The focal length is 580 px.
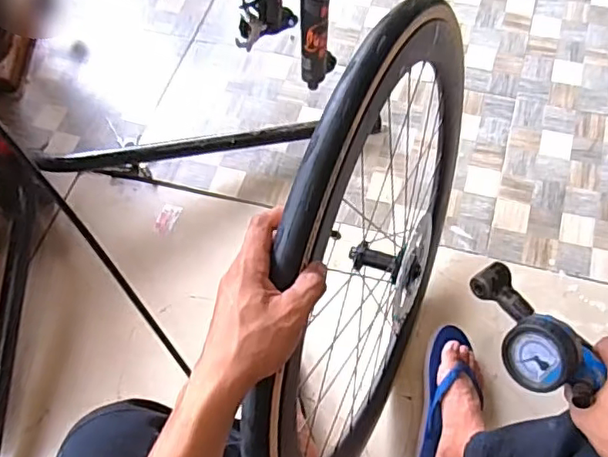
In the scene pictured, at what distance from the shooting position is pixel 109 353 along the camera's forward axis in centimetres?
115.1

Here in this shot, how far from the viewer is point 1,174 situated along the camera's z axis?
1272 millimetres

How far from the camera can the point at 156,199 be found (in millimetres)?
1278

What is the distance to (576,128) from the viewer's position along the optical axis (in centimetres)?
119.9

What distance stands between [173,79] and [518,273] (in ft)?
2.974

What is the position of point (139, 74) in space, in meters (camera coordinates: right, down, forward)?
(-0.383, -0.367, 1.440)

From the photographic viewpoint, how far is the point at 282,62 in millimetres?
1397

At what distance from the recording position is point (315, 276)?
0.458 metres

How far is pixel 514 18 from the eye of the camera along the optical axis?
1.353 metres

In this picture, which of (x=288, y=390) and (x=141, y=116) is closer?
(x=288, y=390)

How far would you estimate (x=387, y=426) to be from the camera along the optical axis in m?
0.990

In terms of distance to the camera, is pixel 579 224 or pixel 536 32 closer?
pixel 579 224

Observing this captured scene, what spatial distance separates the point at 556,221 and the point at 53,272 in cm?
101.3

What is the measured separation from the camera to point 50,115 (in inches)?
55.08

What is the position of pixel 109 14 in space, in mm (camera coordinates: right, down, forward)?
(-478, -536, 1522)

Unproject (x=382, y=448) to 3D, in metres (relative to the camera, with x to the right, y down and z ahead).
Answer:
(0.135, 0.374, 0.979)

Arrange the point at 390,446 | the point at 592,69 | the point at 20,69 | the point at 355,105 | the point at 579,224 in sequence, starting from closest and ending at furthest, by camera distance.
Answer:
1. the point at 355,105
2. the point at 390,446
3. the point at 579,224
4. the point at 592,69
5. the point at 20,69

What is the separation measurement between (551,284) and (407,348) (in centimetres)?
30.7

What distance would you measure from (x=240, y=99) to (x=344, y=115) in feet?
2.972

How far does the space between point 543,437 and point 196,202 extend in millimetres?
844

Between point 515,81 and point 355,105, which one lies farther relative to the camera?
point 515,81

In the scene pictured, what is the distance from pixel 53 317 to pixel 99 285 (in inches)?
4.02

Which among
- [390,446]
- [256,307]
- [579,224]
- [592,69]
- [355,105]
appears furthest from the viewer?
[592,69]
